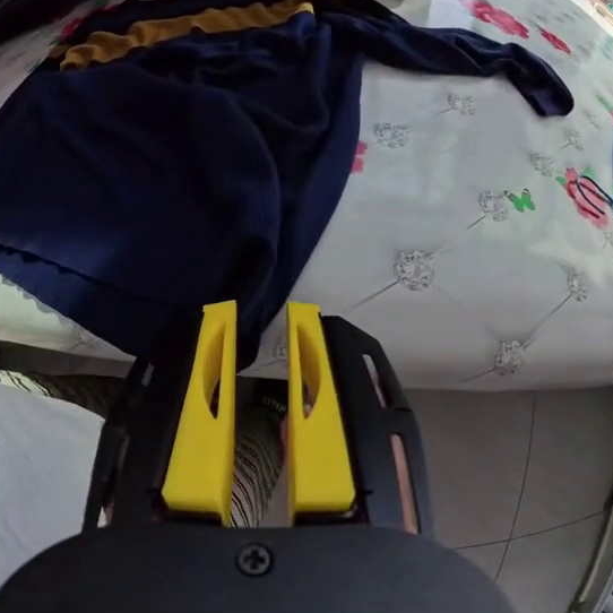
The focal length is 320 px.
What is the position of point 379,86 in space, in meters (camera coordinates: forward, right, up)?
(0.297, 0.089, 0.235)

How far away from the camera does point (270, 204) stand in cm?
23.5

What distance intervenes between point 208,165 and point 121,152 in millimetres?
109

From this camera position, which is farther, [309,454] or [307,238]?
[307,238]

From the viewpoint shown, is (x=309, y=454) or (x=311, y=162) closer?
(x=309, y=454)

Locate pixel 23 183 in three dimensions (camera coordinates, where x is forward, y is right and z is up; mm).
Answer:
(251, -318, 148)

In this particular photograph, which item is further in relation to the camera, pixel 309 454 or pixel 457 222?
pixel 457 222

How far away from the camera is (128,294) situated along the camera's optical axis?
233 millimetres

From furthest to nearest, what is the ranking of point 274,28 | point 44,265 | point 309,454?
point 274,28 > point 44,265 > point 309,454

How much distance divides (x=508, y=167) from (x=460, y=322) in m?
0.182

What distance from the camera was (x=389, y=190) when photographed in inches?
10.33

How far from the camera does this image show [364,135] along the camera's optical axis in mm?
278

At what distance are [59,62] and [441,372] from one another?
65.3 centimetres

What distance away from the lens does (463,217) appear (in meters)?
0.261

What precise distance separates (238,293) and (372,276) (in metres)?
0.103

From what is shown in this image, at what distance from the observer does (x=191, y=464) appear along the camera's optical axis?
0.061 m

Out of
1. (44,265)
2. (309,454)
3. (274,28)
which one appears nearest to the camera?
(309,454)

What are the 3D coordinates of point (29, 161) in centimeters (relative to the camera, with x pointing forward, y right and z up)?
(26.0, -32.2, 18.2)

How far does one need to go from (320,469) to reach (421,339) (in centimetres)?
19.6

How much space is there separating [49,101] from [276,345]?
438 mm

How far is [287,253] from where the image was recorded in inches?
9.36

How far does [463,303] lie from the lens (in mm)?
244

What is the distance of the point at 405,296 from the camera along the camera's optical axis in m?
0.241
